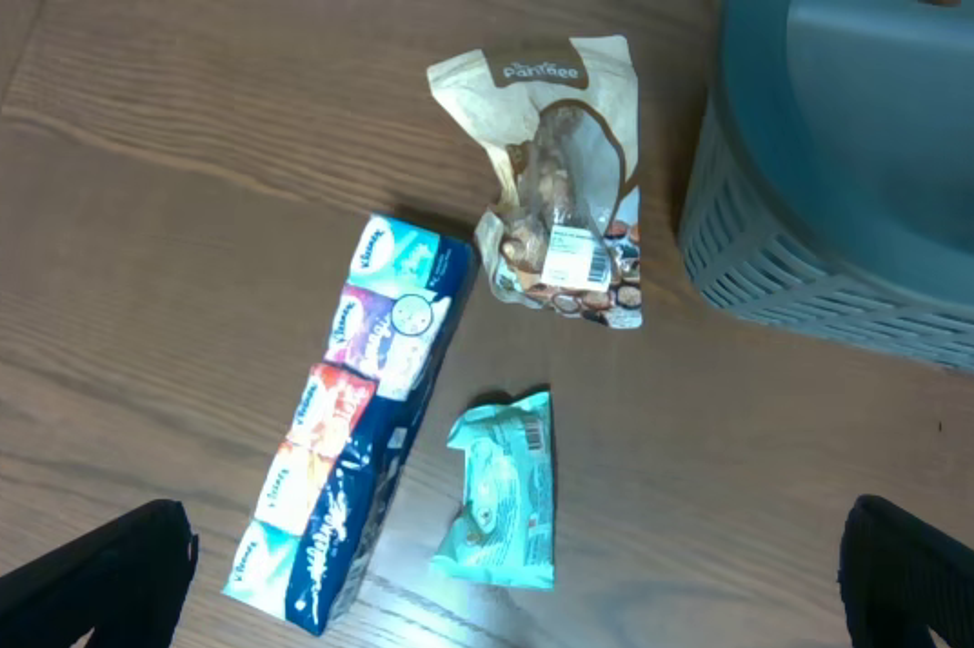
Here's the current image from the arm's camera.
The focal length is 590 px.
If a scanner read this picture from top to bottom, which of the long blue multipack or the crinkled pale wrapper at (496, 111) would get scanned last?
the long blue multipack
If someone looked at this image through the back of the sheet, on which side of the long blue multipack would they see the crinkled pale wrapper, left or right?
left
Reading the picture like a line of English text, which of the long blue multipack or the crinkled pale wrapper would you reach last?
the crinkled pale wrapper
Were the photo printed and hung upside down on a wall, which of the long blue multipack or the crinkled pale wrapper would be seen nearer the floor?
the crinkled pale wrapper
